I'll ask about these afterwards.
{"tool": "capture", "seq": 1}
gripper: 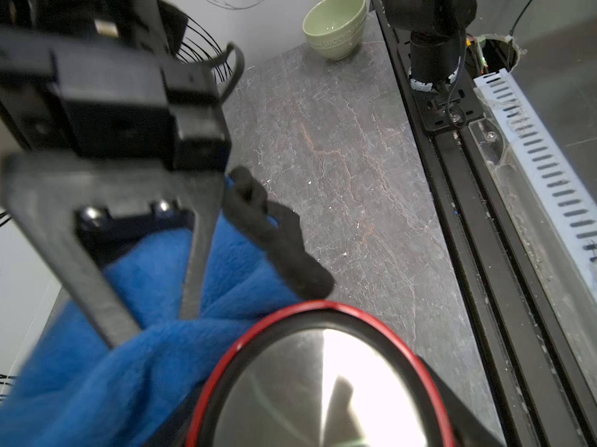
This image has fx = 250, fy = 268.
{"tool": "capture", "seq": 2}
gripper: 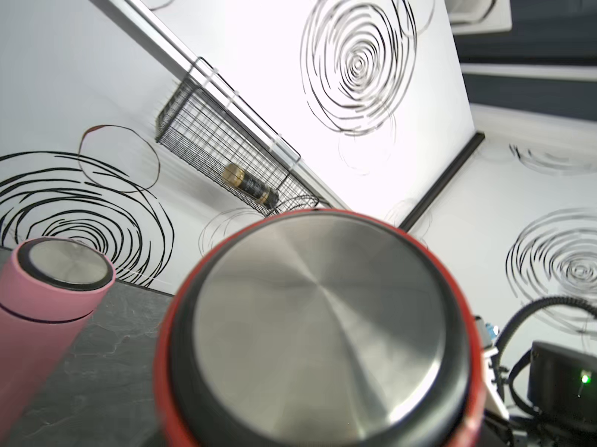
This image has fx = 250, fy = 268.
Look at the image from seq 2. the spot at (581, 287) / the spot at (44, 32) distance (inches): 44.1
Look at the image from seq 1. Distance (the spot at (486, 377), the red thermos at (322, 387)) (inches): 9.2
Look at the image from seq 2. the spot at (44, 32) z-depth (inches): 15.2
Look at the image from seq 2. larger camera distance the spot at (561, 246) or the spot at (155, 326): spot at (561, 246)
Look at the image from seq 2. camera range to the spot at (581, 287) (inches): 21.4
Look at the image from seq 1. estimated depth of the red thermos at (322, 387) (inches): 2.6
